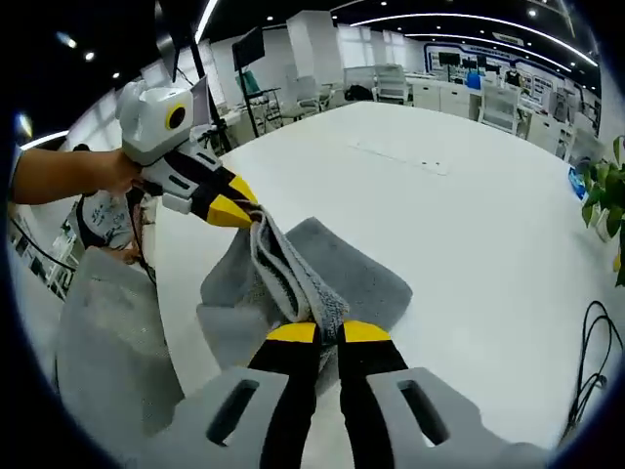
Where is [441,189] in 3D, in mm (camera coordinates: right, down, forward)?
(224, -75, 340)

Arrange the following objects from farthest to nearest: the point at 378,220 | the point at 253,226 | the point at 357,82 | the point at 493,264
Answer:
the point at 357,82 > the point at 378,220 > the point at 493,264 > the point at 253,226

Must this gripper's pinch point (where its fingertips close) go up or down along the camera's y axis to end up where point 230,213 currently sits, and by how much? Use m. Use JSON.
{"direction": "up", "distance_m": 0.070}

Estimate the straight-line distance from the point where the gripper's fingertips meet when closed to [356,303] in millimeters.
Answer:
83

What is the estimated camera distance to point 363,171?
1.402ft

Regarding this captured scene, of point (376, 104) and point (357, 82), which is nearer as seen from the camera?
point (376, 104)

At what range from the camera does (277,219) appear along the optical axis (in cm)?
36.1

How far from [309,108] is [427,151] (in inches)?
113.67

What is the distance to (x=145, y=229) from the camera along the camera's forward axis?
2.667ft

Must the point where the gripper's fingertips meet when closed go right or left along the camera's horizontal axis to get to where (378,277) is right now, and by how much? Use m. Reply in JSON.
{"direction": "right", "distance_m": 0.048}

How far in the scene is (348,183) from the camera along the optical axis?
403 mm

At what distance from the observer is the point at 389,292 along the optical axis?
0.665ft

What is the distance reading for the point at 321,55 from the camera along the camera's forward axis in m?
3.198

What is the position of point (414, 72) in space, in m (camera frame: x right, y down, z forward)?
(2.546, -4.352, 4.128)

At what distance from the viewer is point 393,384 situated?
1.95 inches

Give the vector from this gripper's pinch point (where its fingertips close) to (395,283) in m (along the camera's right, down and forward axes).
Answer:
(0.066, 0.003, 0.079)

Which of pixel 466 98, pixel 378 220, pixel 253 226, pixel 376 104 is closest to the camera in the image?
pixel 253 226

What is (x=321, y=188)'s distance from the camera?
0.406 metres

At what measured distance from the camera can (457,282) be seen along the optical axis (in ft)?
0.684

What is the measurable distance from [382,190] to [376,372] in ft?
1.124

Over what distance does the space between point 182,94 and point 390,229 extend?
1.014 feet

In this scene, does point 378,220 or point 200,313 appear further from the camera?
point 378,220

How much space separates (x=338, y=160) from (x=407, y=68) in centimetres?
674.6

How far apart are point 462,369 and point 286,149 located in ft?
2.190

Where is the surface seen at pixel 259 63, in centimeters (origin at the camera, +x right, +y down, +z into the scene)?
(-144.2, -374.8, 339.5)

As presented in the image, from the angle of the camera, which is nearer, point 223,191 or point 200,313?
point 223,191

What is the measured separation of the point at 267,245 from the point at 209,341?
0.168m
